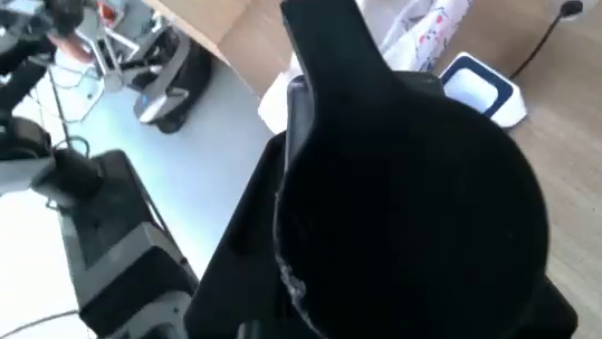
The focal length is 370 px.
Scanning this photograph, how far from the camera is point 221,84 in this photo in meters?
2.094

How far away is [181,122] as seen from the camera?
6.914 feet

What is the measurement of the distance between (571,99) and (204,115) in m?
1.892

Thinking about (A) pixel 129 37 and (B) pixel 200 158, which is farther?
(A) pixel 129 37

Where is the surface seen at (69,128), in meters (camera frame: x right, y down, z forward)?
(-1.870, -0.337, 3.014)

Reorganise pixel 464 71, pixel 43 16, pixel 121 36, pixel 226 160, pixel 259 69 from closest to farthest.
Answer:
pixel 464 71 < pixel 259 69 < pixel 43 16 < pixel 226 160 < pixel 121 36

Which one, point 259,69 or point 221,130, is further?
point 221,130

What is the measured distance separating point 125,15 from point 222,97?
4.787ft

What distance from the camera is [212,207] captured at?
5.958ft

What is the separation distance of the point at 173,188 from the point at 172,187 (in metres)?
0.015

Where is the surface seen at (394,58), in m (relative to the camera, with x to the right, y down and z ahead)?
(0.126, -0.150, 0.484)

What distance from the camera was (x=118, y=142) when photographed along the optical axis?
248.8cm

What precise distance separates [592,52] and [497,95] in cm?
13.6

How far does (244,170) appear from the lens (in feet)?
5.813

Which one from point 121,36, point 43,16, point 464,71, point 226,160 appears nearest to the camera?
point 464,71

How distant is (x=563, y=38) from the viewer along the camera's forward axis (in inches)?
17.05

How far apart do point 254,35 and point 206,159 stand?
1.245 m

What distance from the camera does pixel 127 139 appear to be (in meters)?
2.458

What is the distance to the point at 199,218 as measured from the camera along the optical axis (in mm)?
1841

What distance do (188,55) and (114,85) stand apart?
41.8cm

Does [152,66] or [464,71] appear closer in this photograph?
[464,71]

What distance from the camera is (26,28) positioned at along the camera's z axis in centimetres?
148.2

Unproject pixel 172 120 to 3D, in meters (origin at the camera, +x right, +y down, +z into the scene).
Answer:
(-0.716, -0.276, 2.063)
